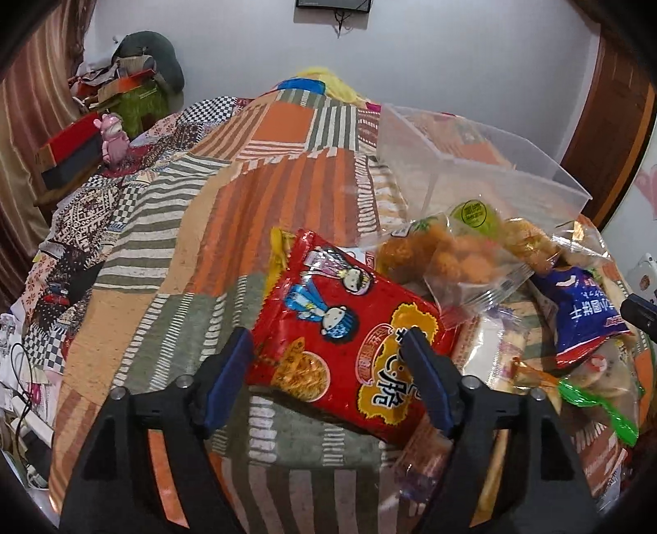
From the lens, the point at <174, 302> is about 8in away.
Along the camera's viewing axis, the point at <277, 65> is 43in out.
In the real scene, the point at <441, 412> and the point at <205, 76> are separated by 69in, point to point.
